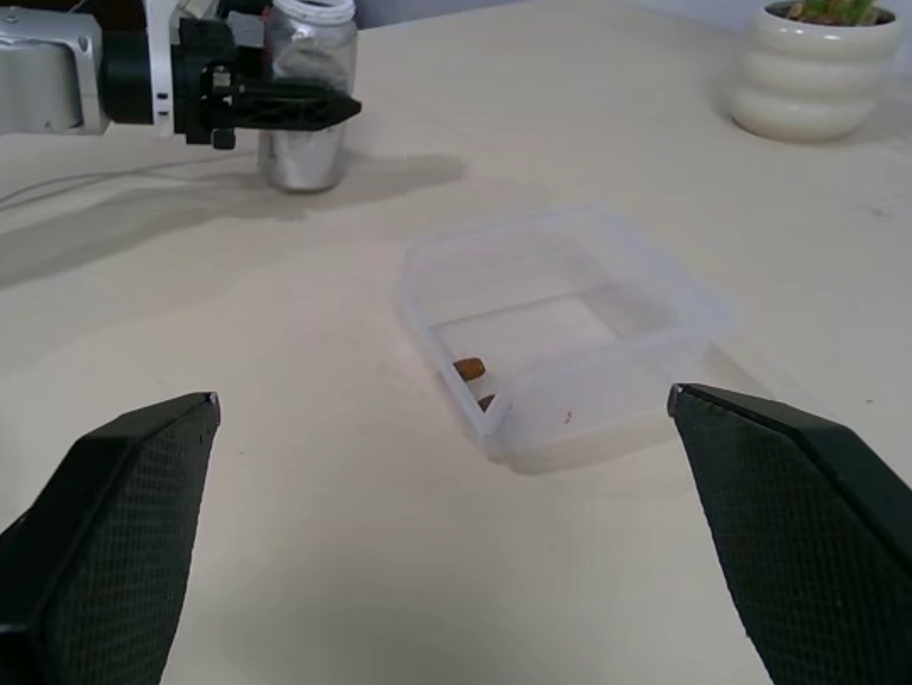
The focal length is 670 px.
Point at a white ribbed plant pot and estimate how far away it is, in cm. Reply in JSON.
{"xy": [811, 80], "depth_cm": 49.0}
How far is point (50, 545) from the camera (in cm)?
6.1
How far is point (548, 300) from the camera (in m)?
0.35
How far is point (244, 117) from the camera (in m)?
0.38
